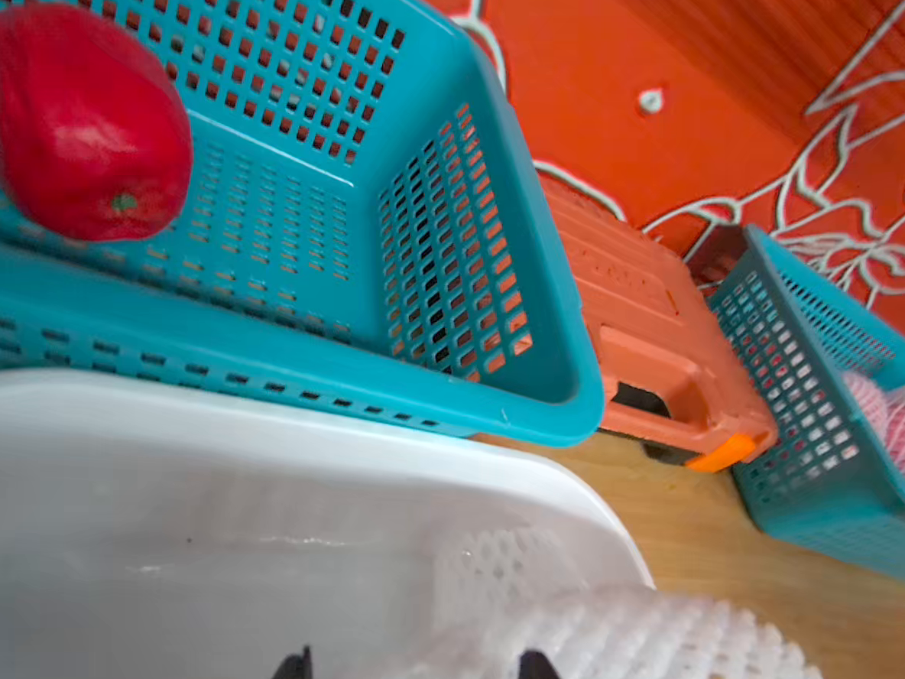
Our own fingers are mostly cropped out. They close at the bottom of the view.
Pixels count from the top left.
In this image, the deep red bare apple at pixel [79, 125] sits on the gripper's left.
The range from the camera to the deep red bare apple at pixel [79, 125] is 7 inches.
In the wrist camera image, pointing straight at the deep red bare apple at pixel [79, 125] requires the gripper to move up.
